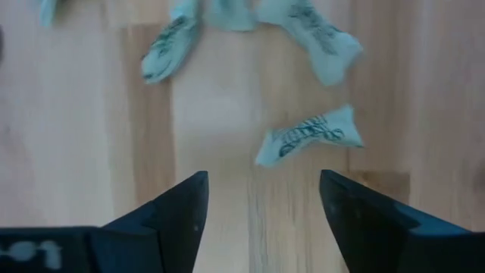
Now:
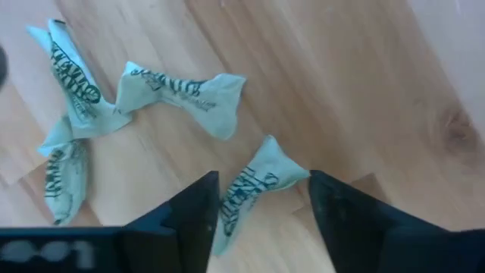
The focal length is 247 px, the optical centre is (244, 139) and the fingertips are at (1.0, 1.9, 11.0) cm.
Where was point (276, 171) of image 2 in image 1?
[344, 130]
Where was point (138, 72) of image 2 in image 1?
out of view
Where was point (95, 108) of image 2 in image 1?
[233, 2]
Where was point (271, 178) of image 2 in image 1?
[338, 132]
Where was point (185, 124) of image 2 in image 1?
[292, 57]
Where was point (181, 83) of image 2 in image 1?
[324, 21]
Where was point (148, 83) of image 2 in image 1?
[292, 6]
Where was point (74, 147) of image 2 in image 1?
[195, 24]
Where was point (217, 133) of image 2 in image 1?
[323, 76]
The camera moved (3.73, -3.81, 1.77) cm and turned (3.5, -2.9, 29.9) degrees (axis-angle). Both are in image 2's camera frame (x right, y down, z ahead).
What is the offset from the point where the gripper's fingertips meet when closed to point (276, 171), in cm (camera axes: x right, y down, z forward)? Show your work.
Match in image 1: (344, 130)
Lens distortion: small
With the camera's turn undone = (344, 130) rotated by (-3.5, 2.9, -29.9) degrees = (343, 92)
Shift in y = 92 - 171 = -79 px
Pixels from centre = 92 - 139 = -47 px
Depth = (focal length · move down - pixels from centre · move ahead) / shift = (247 · (-3.81) - (-47) · 1.77) / (-79) = (-941.07 - (-83.19)) / (-79) = -857.88 / (-79) = 10.9 cm
Right of the camera = (x - centre x) · depth / focal length = (276 - 244) · 10.9 / 247 = 1.4 cm
Down from the camera = (y - centre y) · depth / focal length = (171 - 139) · 10.9 / 247 = 1.4 cm
From the fingertips = (right, down, depth) - fingertips = (1.4, 1.4, 10.9) - (1.0, 1.9, 11.0) = (0.4, -0.5, -0.1) cm
Would closing now pinch that exact spot? yes
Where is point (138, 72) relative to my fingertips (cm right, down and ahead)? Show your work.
Match in image 1: out of view, so can't triangulate
Depth by eye ≈ 10.6 cm
Right of the camera = (x - centre x) · depth / focal length = (138 - 244) · 10.6 / 247 = -4.5 cm
Down from the camera = (y - centre y) · depth / focal length = (72 - 139) · 10.6 / 247 = -2.9 cm
From the fingertips = (right, down, depth) - fingertips = (-4.5, -2.9, 10.6) - (1.0, 1.9, 11.0) = (-5.5, -4.8, -0.4) cm
Would closing now pinch that exact spot? no
